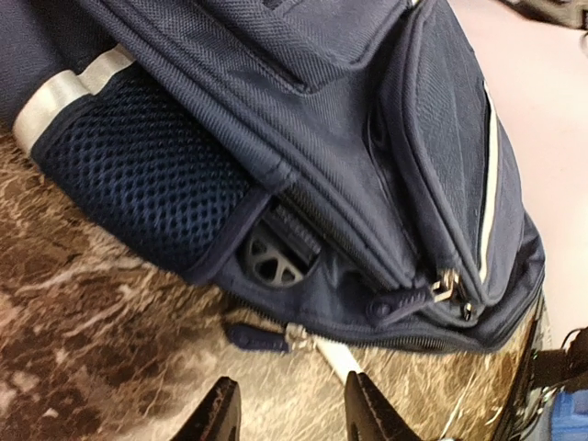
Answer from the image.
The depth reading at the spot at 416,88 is 9.8 cm.
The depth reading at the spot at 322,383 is 15.7 cm.
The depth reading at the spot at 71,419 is 8.7 cm.
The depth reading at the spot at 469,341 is 14.2 cm.
